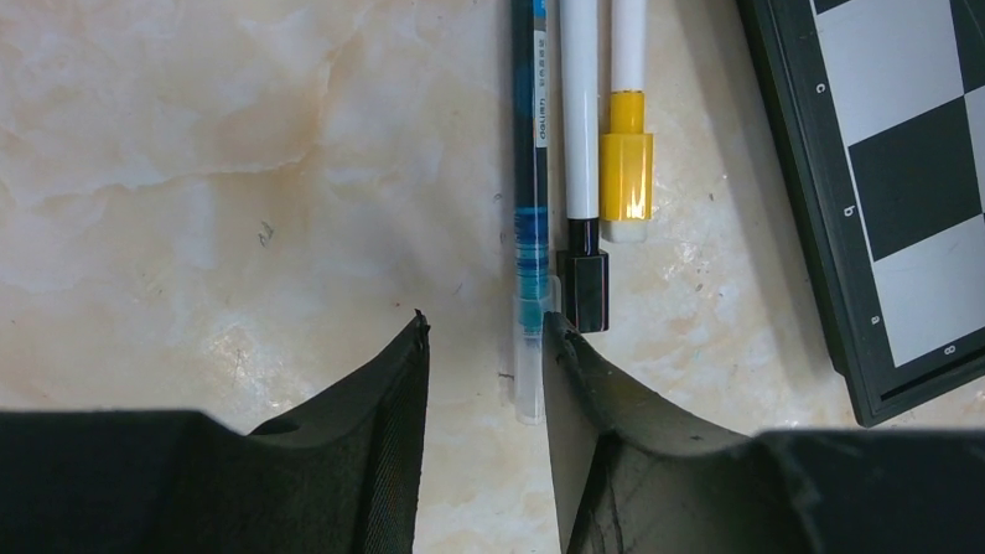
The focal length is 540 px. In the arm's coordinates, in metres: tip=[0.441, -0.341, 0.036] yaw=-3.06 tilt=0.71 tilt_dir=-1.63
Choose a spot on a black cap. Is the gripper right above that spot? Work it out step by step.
Black cap: at (580, 262)
Going straight down, the gripper lands at: (484, 313)
Gap right in the image ≈ 0.026 m
Gap up in the image ≈ 0.017 m
Image right, in the arm's axes = (cos(yaw), sin(yaw)) = (cos(-3.06), sin(-3.06)) = (-0.997, -0.082)
Image up, in the arm's axes = (-sin(yaw), cos(yaw)) = (0.082, -0.997)
Move = gap right × image right + gap up × image up = 0.026 × (-0.997, -0.082) + 0.017 × (0.082, -0.997) = (-0.025, -0.019) m
New position = tip + move = (0.441, -0.341) + (-0.025, -0.019) = (0.416, -0.360) m
Length of the move = √((-0.025)² + (-0.019)²) = 0.031 m
Lined up (within 0.02 m)? 0.031 ≥ 0.02, so no
